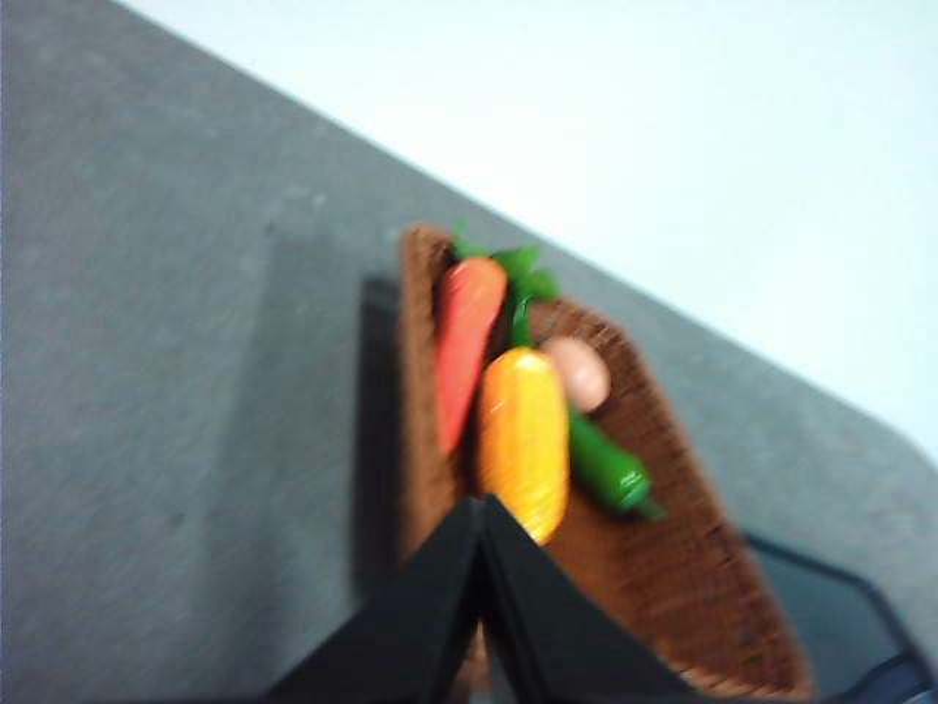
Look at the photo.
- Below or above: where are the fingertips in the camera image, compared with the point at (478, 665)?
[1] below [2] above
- 2
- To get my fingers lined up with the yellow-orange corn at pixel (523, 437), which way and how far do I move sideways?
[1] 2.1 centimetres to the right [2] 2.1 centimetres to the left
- 1
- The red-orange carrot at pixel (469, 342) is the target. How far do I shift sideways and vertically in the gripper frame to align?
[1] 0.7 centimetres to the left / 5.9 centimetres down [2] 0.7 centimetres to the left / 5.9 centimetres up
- 1
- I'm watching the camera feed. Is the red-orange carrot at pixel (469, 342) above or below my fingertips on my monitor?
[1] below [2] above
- 2
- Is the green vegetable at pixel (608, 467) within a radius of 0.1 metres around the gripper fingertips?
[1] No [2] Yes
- 1
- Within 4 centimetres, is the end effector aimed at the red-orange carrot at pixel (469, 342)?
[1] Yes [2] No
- 2
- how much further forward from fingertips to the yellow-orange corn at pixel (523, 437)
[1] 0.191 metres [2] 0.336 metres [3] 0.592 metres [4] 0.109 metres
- 1
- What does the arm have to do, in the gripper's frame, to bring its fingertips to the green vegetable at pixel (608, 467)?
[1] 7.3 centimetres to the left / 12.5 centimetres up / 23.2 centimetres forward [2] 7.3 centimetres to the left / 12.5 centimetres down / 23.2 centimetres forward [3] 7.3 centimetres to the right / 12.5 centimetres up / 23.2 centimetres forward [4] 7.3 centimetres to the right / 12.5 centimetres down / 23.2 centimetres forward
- 4
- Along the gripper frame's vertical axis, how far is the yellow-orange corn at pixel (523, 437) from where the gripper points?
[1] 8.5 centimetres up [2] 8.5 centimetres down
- 2
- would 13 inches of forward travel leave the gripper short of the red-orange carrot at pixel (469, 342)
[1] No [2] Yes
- 1
